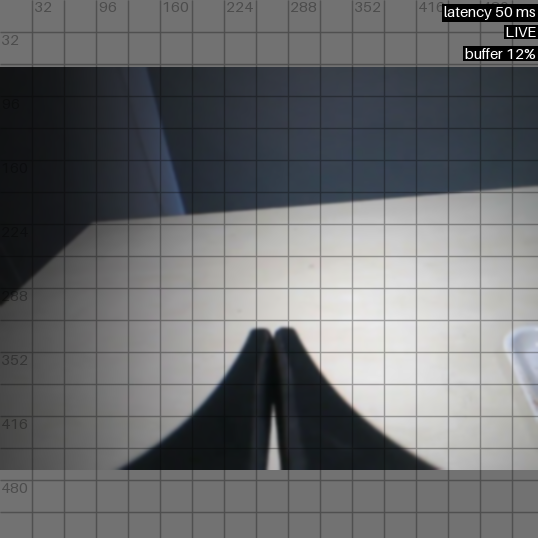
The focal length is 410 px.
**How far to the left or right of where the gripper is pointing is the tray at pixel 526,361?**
right: 21.8 centimeters

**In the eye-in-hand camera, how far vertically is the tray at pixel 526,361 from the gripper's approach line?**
down: 14.1 centimeters

